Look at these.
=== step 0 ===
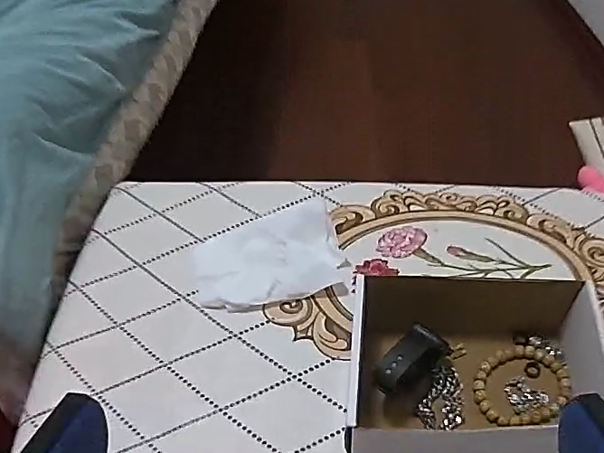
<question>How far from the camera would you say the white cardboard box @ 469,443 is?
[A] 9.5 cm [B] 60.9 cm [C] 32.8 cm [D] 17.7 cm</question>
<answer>C</answer>
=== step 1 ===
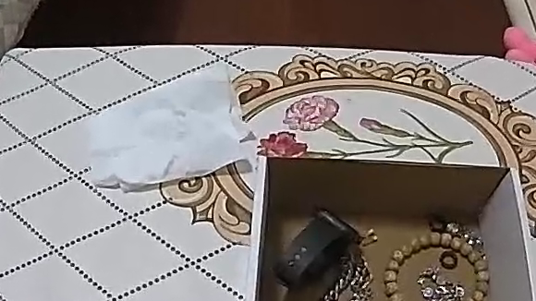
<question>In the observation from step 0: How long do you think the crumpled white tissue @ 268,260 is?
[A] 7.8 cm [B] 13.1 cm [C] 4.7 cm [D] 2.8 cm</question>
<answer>B</answer>
